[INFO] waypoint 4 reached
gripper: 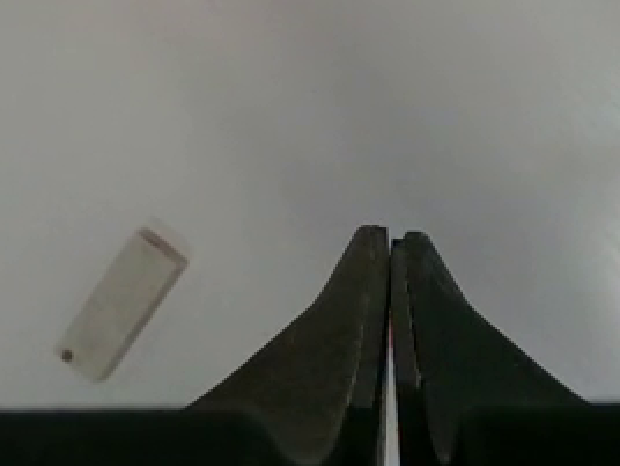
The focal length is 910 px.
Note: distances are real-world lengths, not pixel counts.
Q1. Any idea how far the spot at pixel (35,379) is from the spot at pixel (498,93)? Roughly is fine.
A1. ~20 cm.

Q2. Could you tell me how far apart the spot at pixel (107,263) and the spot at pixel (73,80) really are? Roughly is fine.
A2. ~7 cm.

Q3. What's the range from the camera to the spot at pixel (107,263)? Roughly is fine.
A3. ~35 cm.

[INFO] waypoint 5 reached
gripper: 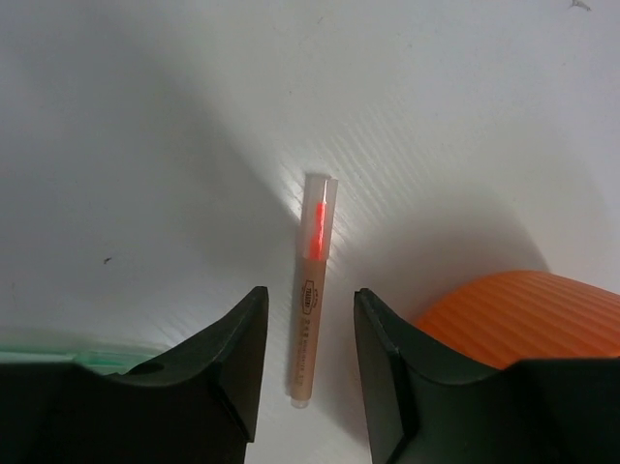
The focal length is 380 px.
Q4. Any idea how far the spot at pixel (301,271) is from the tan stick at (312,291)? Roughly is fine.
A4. ~1 cm.

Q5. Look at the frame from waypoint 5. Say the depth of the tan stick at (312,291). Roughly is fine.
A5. ~19 cm.

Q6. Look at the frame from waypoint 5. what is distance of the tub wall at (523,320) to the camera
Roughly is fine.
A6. ~15 cm.

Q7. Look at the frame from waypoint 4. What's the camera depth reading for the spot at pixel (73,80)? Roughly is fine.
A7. ~35 cm.

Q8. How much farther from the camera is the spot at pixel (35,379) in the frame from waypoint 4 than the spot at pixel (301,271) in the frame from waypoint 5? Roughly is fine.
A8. 17 cm.

